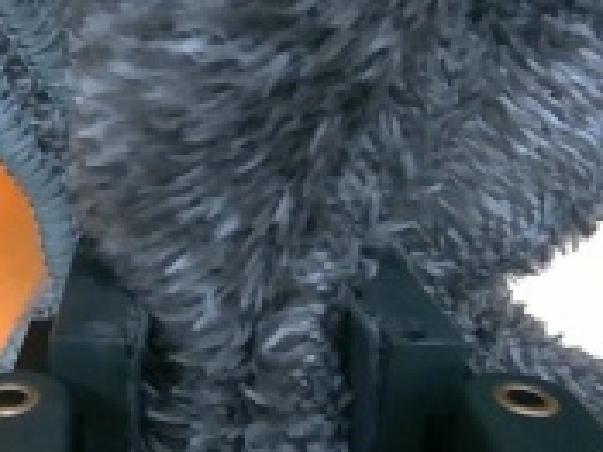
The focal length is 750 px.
What's the range from the camera to point x=342, y=446? Report lengths in centimeters. Number only. 8.4
What's the additional depth of point x=573, y=332 compared with point x=267, y=129? Report lengths in centimeters. Number only. 14.7
is the camera less than 13 centimetres away from point x=522, y=446
Write 1 for yes and 0 for no. 1
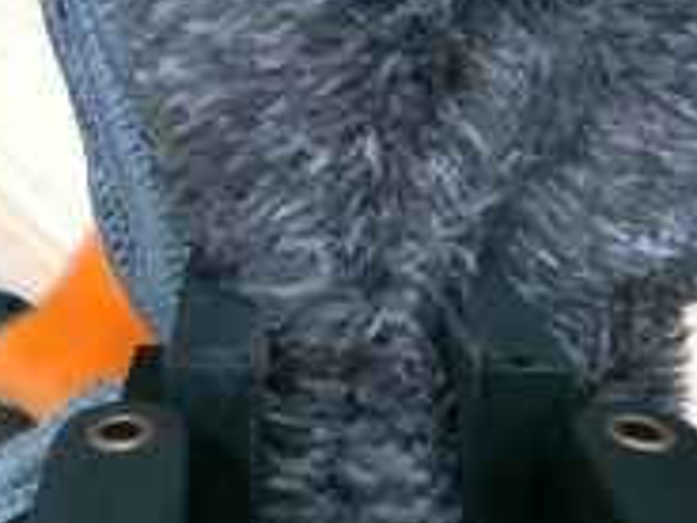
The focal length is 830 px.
What's the range from the camera to point x=119, y=89? Report lengths in centimeters. Number only. 8.0
What's the additional depth of point x=39, y=278 compared with point x=195, y=145? Report lengths in centimeters. Number only. 18.0
is the camera less than 10 centimetres away from point x=248, y=369
Write 1 for yes and 0 for no. 1
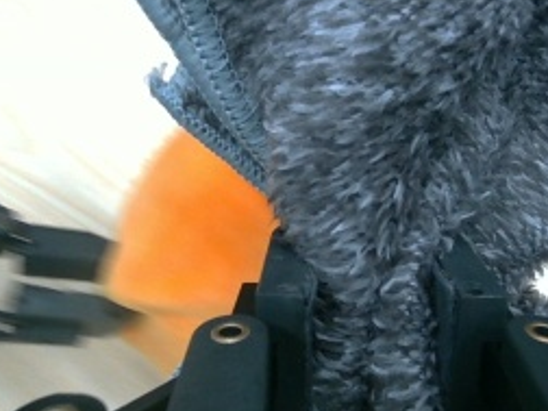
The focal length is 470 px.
What's the range from the camera to point x=379, y=72? Report lengths in centimeters. Number only. 8.4
is the camera less than 18 centimetres away from point x=340, y=188
Write 1 for yes and 0 for no. 1
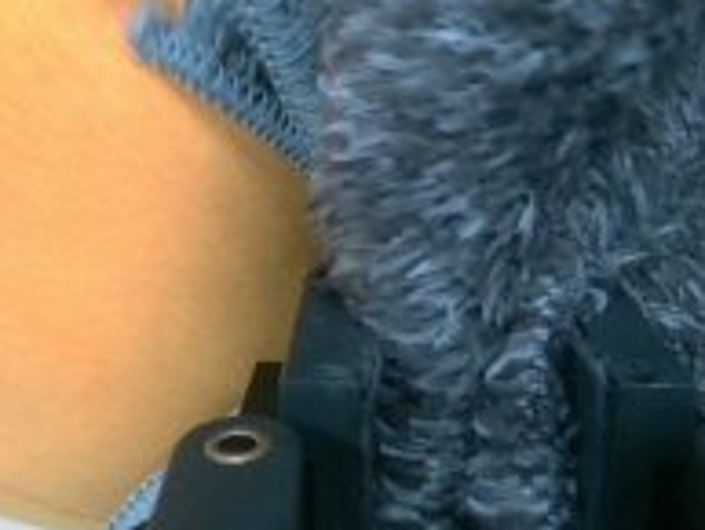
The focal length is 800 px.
What's the range from the camera to point x=396, y=319? Report lengths in centimeters. Number only. 8.5
is the camera less than 7.8 centimetres away from point x=9, y=159
Write 1 for yes and 0 for no. 0
